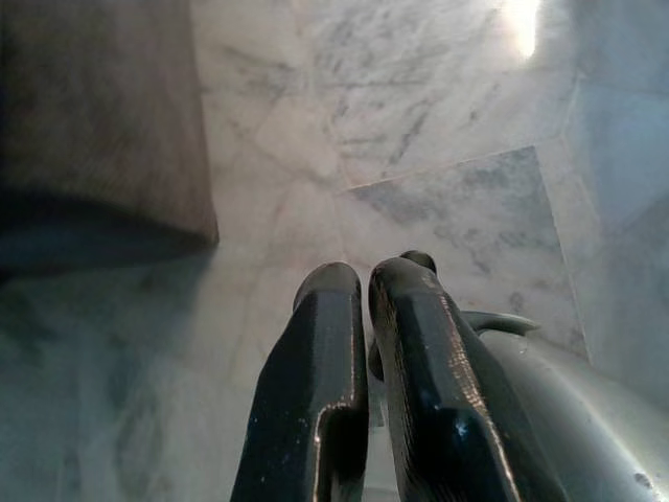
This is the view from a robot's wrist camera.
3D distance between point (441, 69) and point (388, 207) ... 23.1cm
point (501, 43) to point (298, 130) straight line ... 34.0cm
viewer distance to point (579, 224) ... 63.4cm
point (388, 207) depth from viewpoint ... 64.9cm
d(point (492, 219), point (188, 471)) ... 60.4cm
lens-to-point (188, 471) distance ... 65.0cm
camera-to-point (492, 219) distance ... 64.0cm
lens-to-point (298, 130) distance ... 66.2cm
